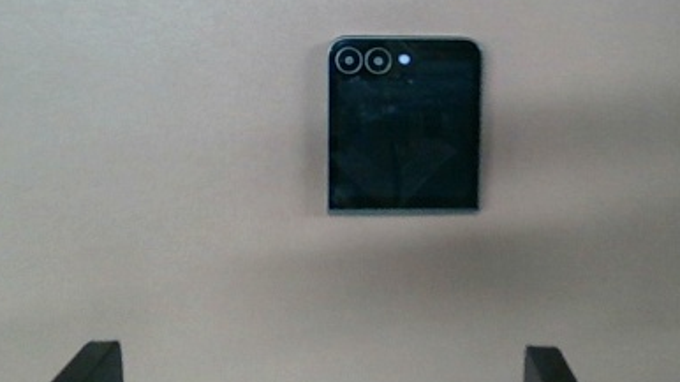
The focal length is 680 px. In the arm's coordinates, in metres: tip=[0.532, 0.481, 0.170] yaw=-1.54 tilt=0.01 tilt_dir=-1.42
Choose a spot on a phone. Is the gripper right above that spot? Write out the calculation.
Phone: pixel (402, 104)
Where the gripper would land: (344, 203)
Error right in the picture ≈ 0.027 m
Error up in the picture ≈ 0.047 m
Picture right, in the arm's axes = (cos(yaw), sin(yaw)) = (cos(-1.54), sin(-1.54)) = (0.031, -1.000)
Picture up, in the arm's axes = (-sin(yaw), cos(yaw)) = (1.000, 0.031)
Move = error right * picture right + error up * picture up = 0.027 * (0.031, -1.000) + 0.047 * (1.000, 0.031) = (0.048, -0.026) m
New position = tip + move = (0.532, 0.481) + (0.048, -0.026) = (0.580, 0.455) m
Distance to move = sqrt(0.048^2 + (-0.026)^2) = 0.055 m
Lined up (within 0.02 m)? 0.055 >= 0.02, so no
